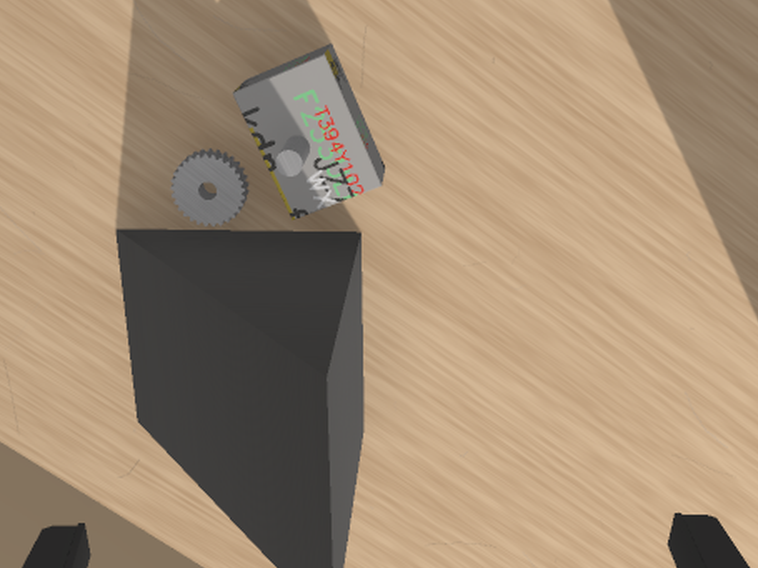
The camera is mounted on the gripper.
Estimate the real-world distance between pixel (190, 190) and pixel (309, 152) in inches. Roughly 2.7 inches
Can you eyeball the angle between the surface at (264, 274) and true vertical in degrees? Roughly 0 deg
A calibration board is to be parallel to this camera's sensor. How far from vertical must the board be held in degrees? Roughly 67 deg
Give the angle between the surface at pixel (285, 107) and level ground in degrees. Roughly 0 deg
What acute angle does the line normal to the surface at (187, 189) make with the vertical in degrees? Roughly 0 deg
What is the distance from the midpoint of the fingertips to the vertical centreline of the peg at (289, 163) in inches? Roughly 2.2 inches
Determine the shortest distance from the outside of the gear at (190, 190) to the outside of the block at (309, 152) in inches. Roughly 0.7 inches
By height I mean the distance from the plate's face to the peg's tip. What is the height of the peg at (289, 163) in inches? Roughly 1.0 inches
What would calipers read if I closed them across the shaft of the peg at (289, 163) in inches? Roughly 0.4 inches
